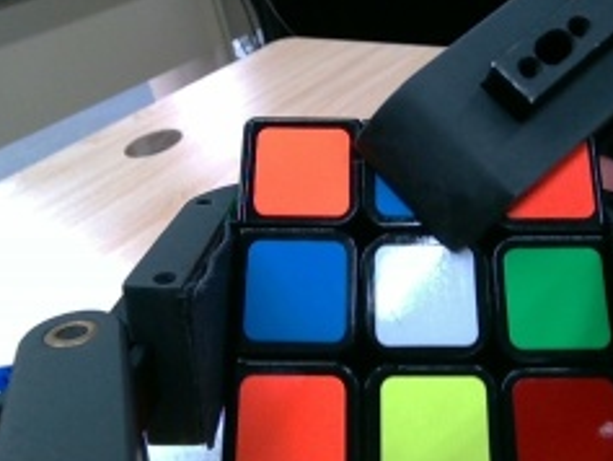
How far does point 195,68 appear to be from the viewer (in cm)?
189.3

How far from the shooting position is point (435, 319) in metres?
0.082

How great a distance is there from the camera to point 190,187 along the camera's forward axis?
15.91 inches

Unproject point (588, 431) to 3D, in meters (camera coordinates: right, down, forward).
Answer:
(0.040, 0.028, 0.076)

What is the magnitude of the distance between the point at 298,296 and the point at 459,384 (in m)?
0.027

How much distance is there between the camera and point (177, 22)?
180.9cm

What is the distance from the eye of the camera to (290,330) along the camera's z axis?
85 mm

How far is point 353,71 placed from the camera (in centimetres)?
52.7

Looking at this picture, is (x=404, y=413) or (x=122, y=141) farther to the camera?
(x=122, y=141)

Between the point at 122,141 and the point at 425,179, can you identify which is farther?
the point at 122,141

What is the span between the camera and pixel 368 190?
0.297 ft

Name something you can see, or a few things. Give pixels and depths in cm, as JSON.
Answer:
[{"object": "cube", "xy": [433, 296], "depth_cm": 8.3}]

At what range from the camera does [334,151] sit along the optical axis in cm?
9.3

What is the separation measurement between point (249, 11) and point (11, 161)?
2.880ft

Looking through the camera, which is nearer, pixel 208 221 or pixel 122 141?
pixel 208 221

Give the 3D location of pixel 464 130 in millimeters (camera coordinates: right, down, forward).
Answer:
(19, -12, 66)

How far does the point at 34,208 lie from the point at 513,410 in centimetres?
42.0

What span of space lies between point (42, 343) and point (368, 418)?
0.044 meters
